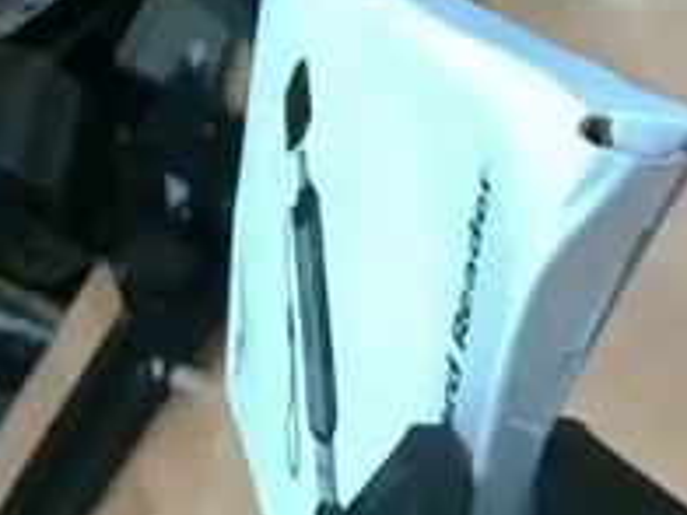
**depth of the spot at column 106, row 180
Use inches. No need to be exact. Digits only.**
23

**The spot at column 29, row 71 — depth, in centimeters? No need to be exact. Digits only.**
56

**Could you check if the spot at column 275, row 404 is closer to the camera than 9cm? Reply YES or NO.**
NO

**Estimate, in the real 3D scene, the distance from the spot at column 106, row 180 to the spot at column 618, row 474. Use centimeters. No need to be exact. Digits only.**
52

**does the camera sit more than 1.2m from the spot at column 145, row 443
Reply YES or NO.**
NO

